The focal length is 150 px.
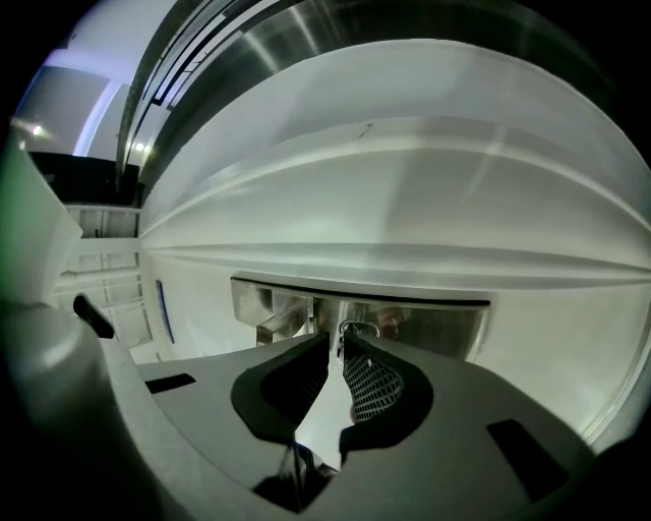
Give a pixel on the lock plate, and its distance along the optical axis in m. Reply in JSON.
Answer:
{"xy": [438, 332], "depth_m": 0.121}

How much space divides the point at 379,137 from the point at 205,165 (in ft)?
0.765

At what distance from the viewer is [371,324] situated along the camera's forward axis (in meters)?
0.143

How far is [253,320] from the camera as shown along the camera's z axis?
0.670 ft

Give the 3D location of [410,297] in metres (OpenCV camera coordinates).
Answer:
(0.077, 0.036, 0.133)

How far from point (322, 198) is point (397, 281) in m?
0.088

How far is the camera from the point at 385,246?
0.111m

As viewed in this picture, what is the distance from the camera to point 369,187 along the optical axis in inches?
4.12

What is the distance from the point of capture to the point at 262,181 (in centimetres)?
13.2

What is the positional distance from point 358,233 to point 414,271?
2.03 inches

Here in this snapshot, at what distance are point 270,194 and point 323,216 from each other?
0.059 meters

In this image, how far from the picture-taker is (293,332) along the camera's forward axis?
162 millimetres

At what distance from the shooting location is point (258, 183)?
0.440 feet

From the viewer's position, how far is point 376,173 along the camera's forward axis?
100mm

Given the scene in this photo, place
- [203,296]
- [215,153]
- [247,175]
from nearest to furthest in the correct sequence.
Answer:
[247,175], [215,153], [203,296]

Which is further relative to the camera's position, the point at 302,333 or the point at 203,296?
the point at 203,296

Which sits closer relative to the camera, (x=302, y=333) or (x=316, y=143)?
(x=316, y=143)

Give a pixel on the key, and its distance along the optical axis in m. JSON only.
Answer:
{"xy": [354, 327], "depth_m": 0.148}

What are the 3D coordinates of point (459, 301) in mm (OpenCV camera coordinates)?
(122, 40, 116)
